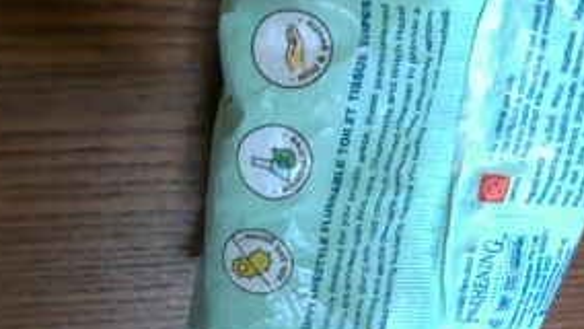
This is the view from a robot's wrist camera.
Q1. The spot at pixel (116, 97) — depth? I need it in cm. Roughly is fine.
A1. 13 cm

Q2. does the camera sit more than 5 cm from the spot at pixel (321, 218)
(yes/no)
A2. yes

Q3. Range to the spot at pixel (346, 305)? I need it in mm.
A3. 124 mm

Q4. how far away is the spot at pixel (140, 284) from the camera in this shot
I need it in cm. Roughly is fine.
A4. 15 cm

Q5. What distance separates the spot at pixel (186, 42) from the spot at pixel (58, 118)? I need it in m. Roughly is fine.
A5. 0.03 m

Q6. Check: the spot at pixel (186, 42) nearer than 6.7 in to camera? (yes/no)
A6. yes

